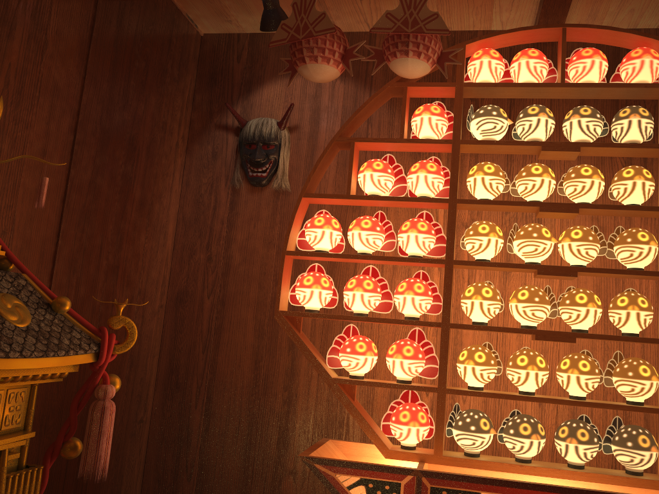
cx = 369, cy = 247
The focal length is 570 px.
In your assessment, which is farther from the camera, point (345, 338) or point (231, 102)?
point (231, 102)

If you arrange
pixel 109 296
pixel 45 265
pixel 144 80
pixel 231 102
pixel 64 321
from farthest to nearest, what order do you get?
pixel 231 102, pixel 144 80, pixel 109 296, pixel 45 265, pixel 64 321

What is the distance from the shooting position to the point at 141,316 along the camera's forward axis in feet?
8.52

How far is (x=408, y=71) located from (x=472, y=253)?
0.66 m

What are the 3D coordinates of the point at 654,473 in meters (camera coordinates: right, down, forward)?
(1.17, 0.93, 2.34)

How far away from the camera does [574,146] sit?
6.53 feet

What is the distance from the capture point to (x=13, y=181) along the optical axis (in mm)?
1829

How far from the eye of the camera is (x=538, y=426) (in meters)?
1.87

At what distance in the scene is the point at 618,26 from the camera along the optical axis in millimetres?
2656

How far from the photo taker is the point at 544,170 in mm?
1991

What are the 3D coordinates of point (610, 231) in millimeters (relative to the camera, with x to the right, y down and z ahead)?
(1071, -67, 2528)

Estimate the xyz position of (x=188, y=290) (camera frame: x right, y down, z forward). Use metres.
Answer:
(-0.89, 0.21, 2.80)

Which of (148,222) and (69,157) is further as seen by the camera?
(148,222)

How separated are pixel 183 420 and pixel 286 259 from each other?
3.72ft

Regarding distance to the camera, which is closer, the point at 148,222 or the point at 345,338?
the point at 345,338

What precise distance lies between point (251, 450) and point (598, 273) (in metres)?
1.72

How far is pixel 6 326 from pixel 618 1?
2.55 meters

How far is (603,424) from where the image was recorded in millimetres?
2404

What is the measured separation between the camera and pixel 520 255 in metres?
1.99

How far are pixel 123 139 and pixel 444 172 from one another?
1351 millimetres

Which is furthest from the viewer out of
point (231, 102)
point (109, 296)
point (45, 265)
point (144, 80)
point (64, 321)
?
point (231, 102)

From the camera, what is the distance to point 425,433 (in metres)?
1.94

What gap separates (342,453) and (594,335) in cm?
101
